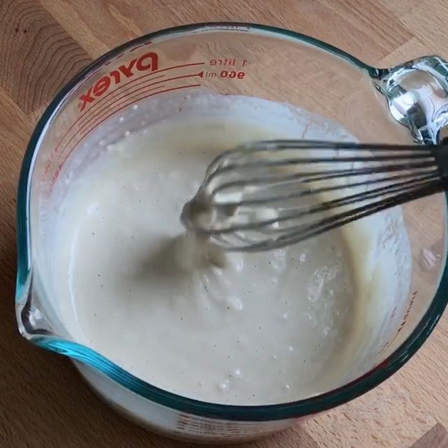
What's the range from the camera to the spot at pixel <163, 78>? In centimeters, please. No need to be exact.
47 centimeters, roughly.
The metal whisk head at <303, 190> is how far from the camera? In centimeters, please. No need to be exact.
That's 48 centimeters.
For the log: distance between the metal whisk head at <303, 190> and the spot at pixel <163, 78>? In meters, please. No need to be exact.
Looks like 0.07 meters.
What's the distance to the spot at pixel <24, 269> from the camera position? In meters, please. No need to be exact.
Close to 0.39 meters.
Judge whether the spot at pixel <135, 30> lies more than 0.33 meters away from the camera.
Yes.
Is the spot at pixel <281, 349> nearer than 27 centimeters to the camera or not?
No.
